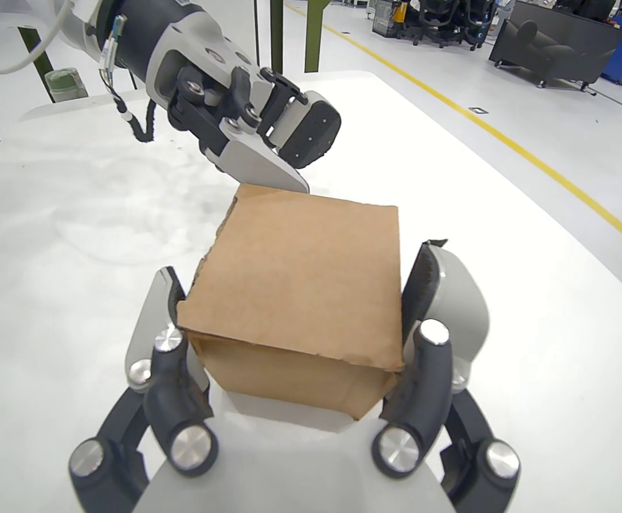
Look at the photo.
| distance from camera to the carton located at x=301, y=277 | 10 cm |
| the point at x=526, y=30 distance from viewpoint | 258 cm |
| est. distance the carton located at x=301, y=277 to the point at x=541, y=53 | 387 cm |
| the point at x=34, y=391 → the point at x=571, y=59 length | 410 cm |
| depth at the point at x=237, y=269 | 10 cm |
